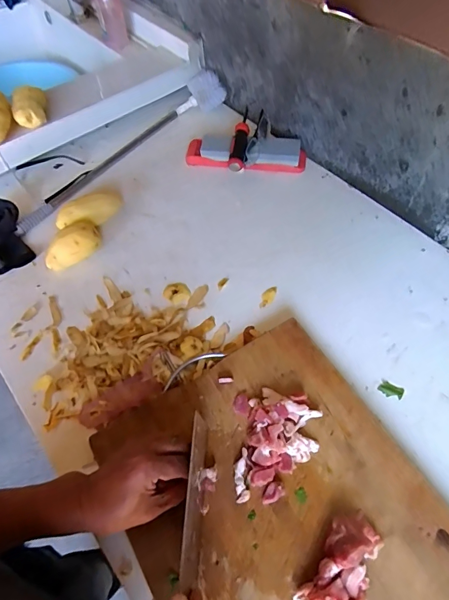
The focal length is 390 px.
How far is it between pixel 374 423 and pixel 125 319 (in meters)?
0.39

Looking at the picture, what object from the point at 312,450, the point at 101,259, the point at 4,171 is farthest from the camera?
the point at 4,171

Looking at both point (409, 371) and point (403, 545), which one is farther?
point (409, 371)

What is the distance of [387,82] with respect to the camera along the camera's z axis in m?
0.60

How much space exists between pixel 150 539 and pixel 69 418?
196mm

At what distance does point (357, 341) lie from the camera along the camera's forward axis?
1.928 ft

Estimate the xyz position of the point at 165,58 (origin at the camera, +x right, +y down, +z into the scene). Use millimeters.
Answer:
(-133, -547, 884)

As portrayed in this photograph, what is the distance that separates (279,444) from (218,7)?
0.84 m

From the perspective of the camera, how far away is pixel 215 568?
42.9cm

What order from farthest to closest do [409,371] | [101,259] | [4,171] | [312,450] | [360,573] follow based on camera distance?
[4,171], [101,259], [409,371], [312,450], [360,573]

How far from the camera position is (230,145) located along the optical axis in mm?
771

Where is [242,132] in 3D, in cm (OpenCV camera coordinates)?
(3.6, -33.0, 76.9)

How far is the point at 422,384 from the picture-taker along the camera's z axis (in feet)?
1.82

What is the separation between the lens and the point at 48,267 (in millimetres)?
663

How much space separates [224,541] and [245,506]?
4.3cm

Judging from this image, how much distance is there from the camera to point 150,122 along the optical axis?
92.3cm

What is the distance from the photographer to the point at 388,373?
0.56 metres

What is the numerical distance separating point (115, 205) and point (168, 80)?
37.2cm

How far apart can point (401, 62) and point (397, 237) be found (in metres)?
0.28

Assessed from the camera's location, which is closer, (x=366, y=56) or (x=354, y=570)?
(x=354, y=570)

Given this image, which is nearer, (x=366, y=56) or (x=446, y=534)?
(x=446, y=534)

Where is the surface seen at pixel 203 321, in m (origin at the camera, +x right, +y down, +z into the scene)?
(-0.032, 0.033, 0.614)

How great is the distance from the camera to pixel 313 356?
556mm
